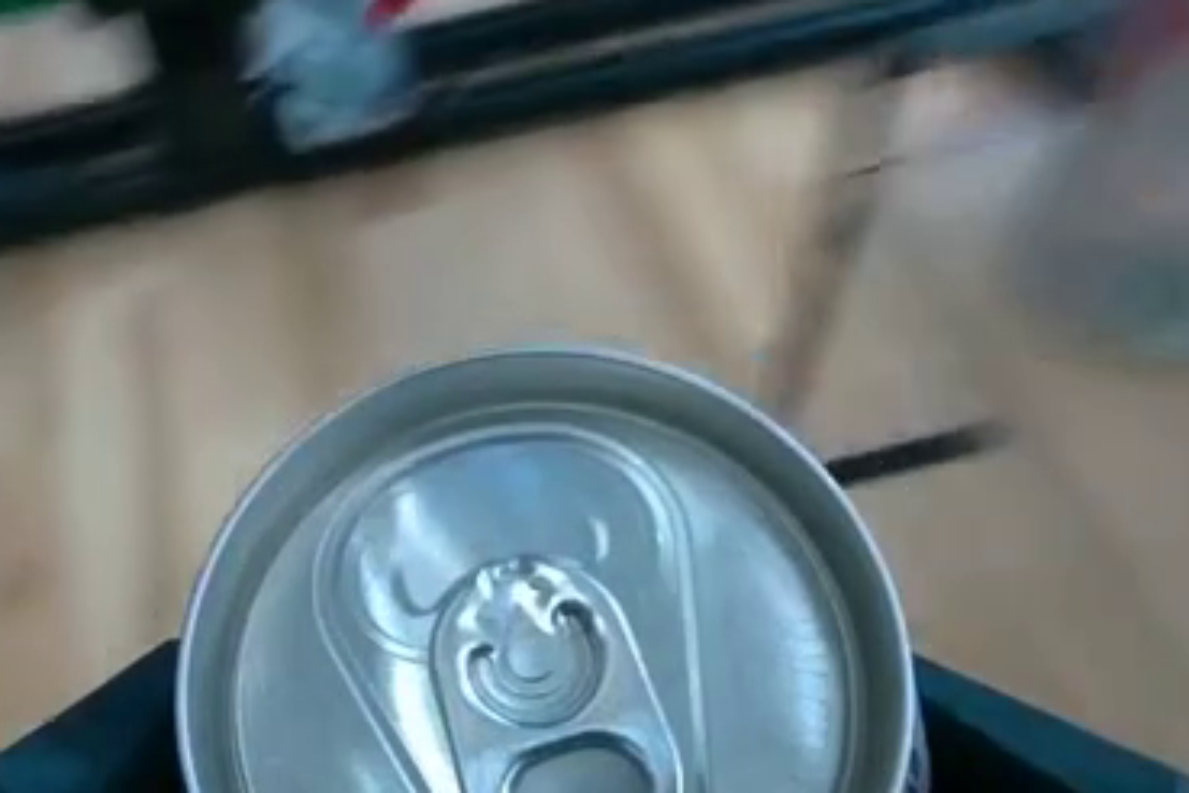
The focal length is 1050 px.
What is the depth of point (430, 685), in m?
0.080
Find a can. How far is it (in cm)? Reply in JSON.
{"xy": [549, 723], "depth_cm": 7.7}
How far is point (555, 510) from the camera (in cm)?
8.6
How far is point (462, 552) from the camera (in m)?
0.085
